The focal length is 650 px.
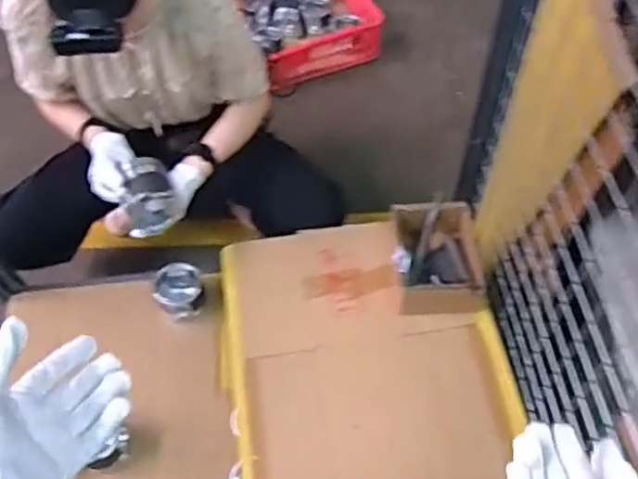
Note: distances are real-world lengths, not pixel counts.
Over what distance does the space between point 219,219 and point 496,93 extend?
885 millimetres

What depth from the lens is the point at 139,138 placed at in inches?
53.13

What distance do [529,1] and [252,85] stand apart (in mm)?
583

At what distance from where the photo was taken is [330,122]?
2010mm

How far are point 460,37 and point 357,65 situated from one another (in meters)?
0.40

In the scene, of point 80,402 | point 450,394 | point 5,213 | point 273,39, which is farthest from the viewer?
point 273,39

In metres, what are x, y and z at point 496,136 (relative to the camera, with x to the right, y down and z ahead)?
(0.313, -0.180, 1.146)

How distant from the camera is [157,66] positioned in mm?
1224

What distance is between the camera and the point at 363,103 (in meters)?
2.03

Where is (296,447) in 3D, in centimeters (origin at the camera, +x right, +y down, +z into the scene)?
(-3.8, 34.7, 108.6)

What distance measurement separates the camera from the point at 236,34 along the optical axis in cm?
121.6

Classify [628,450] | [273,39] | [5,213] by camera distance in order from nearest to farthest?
[628,450], [5,213], [273,39]

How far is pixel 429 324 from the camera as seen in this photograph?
118.3 cm

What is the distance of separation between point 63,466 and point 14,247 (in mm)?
1014

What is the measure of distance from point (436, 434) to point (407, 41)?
4.793 ft

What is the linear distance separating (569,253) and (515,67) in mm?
315

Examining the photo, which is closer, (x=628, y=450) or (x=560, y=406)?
(x=628, y=450)

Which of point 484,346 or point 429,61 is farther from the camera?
point 429,61

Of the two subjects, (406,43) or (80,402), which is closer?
(80,402)

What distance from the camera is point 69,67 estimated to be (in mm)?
1248

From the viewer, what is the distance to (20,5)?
115.7cm

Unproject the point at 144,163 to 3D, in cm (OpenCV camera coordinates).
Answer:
(-32.8, -14.2, 122.3)

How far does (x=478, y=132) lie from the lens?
1169 millimetres
